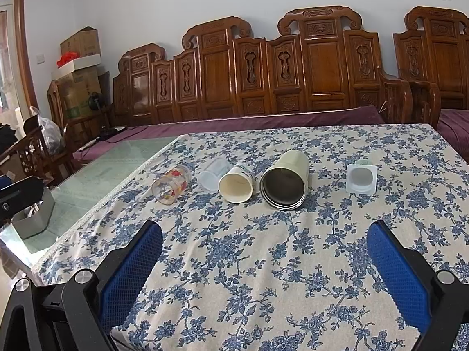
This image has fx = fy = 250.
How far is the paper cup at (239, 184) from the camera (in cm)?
54.9
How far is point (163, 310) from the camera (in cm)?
29.1
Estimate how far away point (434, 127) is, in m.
0.864
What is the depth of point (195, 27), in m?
1.592
